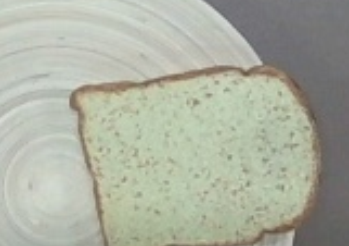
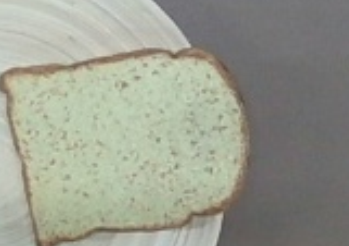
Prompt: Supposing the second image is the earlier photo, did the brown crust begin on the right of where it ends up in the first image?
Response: no

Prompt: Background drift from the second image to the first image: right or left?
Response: right

